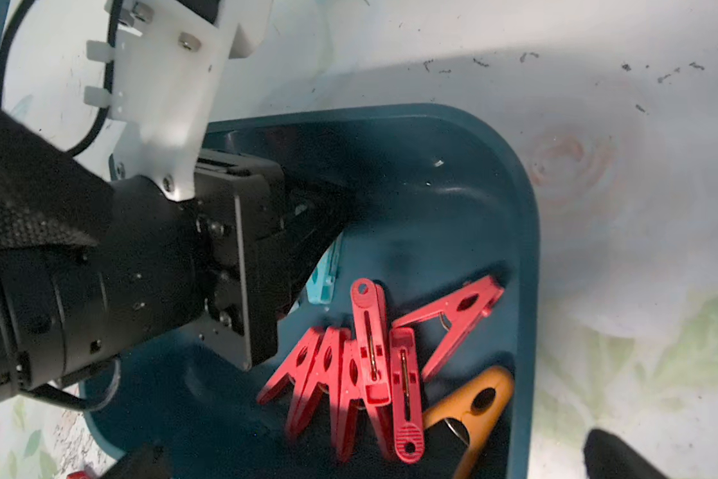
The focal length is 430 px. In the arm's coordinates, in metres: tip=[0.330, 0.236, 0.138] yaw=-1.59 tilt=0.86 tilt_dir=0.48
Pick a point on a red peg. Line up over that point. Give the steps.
Red peg: pixel (403, 353)
Spot straight below the gripper: (491, 397)
Offset right in the image ≈ -0.042 m
Offset up in the image ≈ 0.016 m
Image right, in the arm's axes = (cos(yaw), sin(yaw)) = (cos(-1.59), sin(-1.59)) = (-0.019, -1.000)
Image up, in the arm's axes = (-sin(yaw), cos(yaw)) = (1.000, -0.019)
Move = offset right × image right + offset up × image up = -0.042 × (-0.019, -1.000) + 0.016 × (1.000, -0.019) = (0.017, 0.042) m
Target = tip + move = (0.330, 0.236) + (0.017, 0.042) = (0.347, 0.278) m
Length of the move = √(0.017² + 0.042²) = 0.045 m
Lined up already (within 0.02 m)? 0.045 ≥ 0.02, so no
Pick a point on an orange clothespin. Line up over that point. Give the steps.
Orange clothespin: pixel (475, 405)
Spot straight below the gripper: (491, 397)
Offset right in the image ≈ -0.008 m
Offset up in the image ≈ -0.003 m
Image right, in the arm's axes = (cos(yaw), sin(yaw)) = (cos(-1.59), sin(-1.59)) = (-0.019, -1.000)
Image up, in the arm's axes = (-sin(yaw), cos(yaw)) = (1.000, -0.019)
Move = offset right × image right + offset up × image up = -0.008 × (-0.019, -1.000) + (-0.003) × (1.000, -0.019) = (-0.003, 0.008) m
Target = tip + move = (0.330, 0.236) + (-0.003, 0.008) = (0.327, 0.244) m
Length of the move = √((-0.003)² + 0.008²) = 0.009 m
Lined up already (within 0.02 m)? 0.009 < 0.02, so yes
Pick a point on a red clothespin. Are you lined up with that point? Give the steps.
Red clothespin: pixel (463, 308)
Spot straight below the gripper: (491, 397)
Offset right in the image ≈ -0.012 m
Offset up in the image ≈ 0.036 m
Image right, in the arm's axes = (cos(yaw), sin(yaw)) = (cos(-1.59), sin(-1.59)) = (-0.019, -1.000)
Image up, in the arm's axes = (-sin(yaw), cos(yaw)) = (1.000, -0.019)
Move = offset right × image right + offset up × image up = -0.012 × (-0.019, -1.000) + 0.036 × (1.000, -0.019) = (0.036, 0.011) m
Target = tip + move = (0.330, 0.236) + (0.036, 0.011) = (0.366, 0.247) m
Length of the move = √(0.036² + 0.011²) = 0.038 m
Lined up (within 0.02 m)? 0.038 ≥ 0.02, so no
